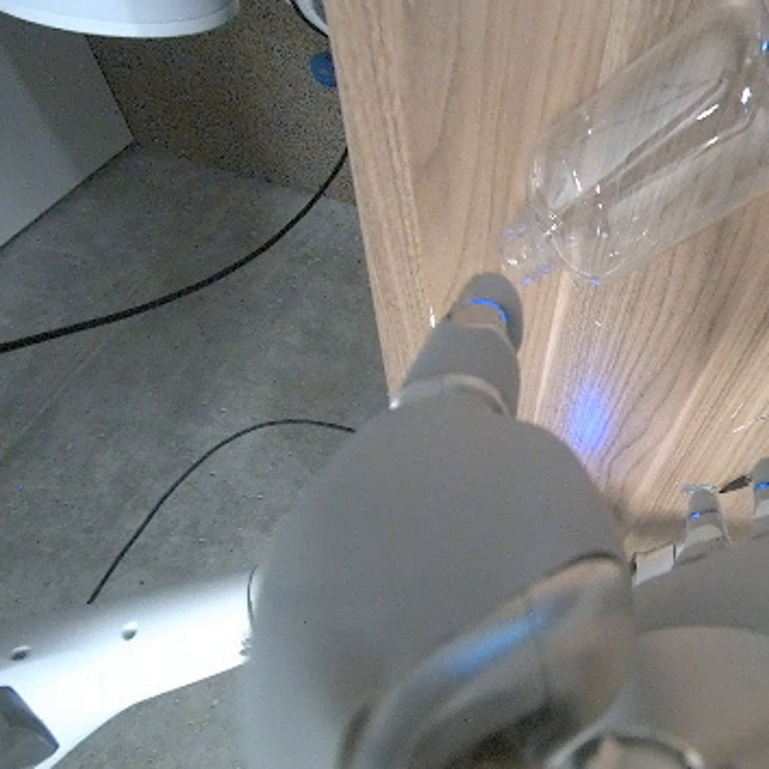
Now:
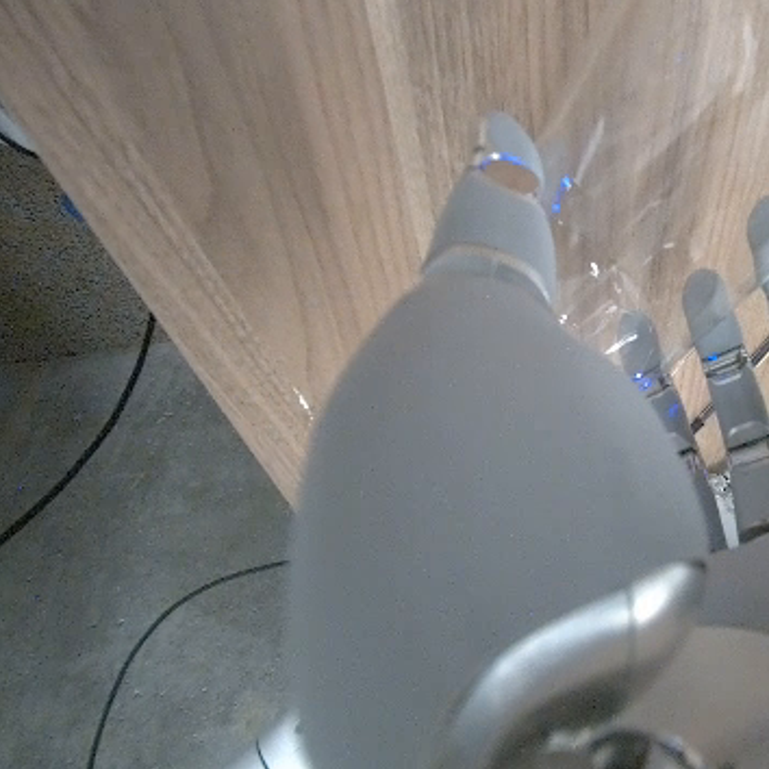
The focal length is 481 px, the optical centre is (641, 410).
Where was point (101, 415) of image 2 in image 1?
[269, 239]
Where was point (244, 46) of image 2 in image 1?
[504, 56]
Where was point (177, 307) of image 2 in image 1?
[377, 215]
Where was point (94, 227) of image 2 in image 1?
[349, 140]
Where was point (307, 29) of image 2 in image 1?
[553, 58]
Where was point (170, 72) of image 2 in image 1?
[446, 57]
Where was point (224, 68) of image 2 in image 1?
[484, 66]
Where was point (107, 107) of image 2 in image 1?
[394, 66]
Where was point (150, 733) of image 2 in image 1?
[210, 509]
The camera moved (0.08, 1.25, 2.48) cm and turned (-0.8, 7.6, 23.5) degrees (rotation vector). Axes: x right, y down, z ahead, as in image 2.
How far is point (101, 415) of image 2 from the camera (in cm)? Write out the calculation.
Same point in image 1: (269, 239)
Lens distortion: small, but non-square pixels can throw off triangulation
Depth by eye: about 89.2 cm
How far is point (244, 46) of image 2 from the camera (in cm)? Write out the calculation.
Same point in image 1: (504, 56)
Lens distortion: small, but non-square pixels can throw off triangulation
Depth by eye: about 15.8 cm
